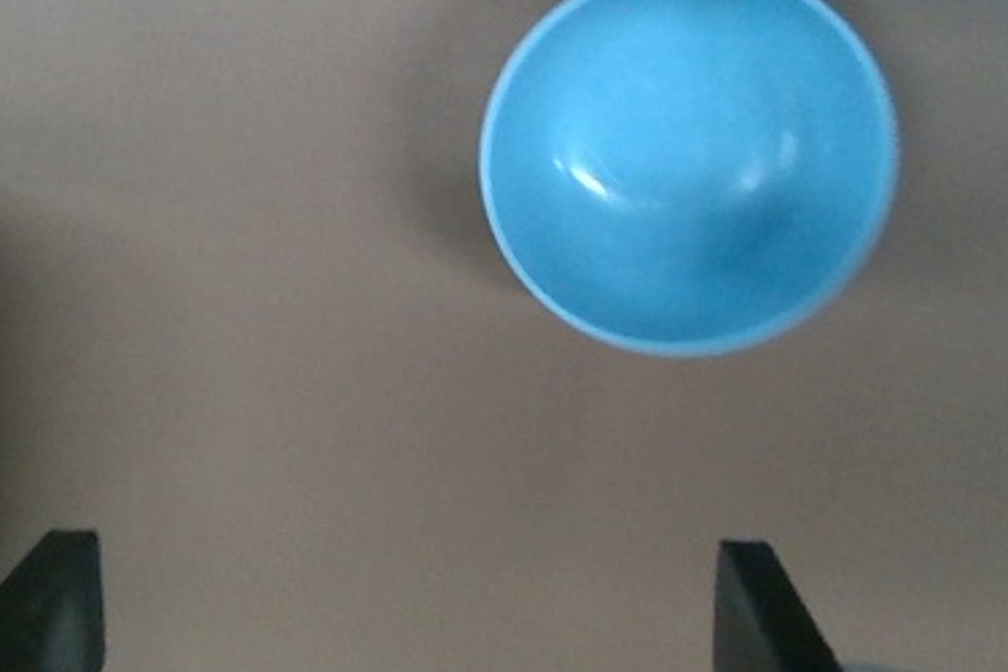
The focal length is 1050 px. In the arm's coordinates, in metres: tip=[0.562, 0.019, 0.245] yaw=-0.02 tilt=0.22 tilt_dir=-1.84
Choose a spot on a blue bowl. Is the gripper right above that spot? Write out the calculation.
Blue bowl: at (692, 130)
Going straight down, the gripper lands at: (483, 171)
Gap right in the image: about 0.079 m
Gap up in the image: about 0.018 m
Image right, in the arm's axes = (cos(yaw), sin(yaw)) = (cos(-0.02), sin(-0.02)) = (1.000, -0.020)
Image up, in the arm's axes = (-sin(yaw), cos(yaw)) = (0.020, 1.000)
Move = gap right * image right + gap up * image up = 0.079 * (1.000, -0.020) + 0.018 * (0.020, 1.000) = (0.079, 0.016) m
Goal = tip + move = (0.562, 0.019) + (0.079, 0.016) = (0.641, 0.035) m
Distance to move = sqrt(0.079^2 + 0.016^2) = 0.081 m
Lined up (within 0.02 m)? 0.081 >= 0.02, so no
